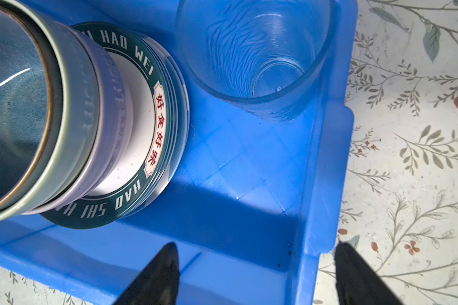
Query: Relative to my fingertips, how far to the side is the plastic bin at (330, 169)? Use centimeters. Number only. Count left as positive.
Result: -4.8
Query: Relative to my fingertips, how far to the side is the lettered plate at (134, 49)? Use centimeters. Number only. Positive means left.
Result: 12.5
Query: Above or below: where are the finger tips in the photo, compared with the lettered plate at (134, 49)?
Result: Below.
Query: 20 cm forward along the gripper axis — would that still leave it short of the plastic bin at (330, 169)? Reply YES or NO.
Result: NO.
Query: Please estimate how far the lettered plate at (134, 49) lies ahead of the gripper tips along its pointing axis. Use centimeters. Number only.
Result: 19.4
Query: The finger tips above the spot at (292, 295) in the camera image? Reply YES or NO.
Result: YES.
